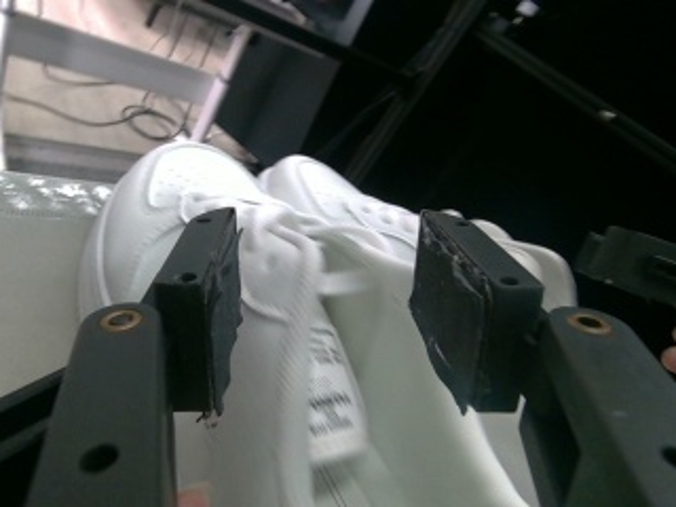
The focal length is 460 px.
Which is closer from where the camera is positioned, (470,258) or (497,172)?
(470,258)

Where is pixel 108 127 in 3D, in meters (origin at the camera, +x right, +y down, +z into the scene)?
(-0.940, -0.516, 1.803)

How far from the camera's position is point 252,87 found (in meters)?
1.91

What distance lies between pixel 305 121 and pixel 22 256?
5.178ft

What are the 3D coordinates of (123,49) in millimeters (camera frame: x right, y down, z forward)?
(-741, -706, 1523)

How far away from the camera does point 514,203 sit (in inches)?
50.77

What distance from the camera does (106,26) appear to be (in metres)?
2.25

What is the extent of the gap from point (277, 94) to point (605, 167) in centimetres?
117.5

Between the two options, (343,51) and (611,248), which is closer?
(611,248)

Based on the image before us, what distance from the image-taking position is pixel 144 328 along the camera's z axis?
68mm

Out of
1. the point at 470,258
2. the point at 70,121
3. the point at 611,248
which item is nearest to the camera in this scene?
the point at 470,258

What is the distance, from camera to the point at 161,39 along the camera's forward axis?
2491 millimetres

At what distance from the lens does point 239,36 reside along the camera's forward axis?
159.9cm

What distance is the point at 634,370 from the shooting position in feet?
0.22

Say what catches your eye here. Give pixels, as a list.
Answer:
- shoe (334, 315)

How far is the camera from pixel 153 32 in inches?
98.27

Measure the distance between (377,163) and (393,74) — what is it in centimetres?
27.1

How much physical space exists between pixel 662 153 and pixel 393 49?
0.78 meters
